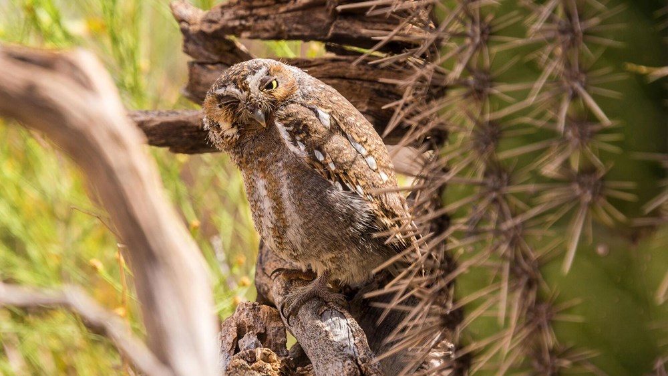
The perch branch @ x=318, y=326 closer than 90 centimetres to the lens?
Yes.
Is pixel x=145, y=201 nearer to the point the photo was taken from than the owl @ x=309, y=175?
Yes.
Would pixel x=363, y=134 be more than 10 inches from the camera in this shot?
Yes.
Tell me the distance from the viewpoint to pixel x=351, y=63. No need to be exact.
54 centimetres.
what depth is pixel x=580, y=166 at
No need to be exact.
33 centimetres.
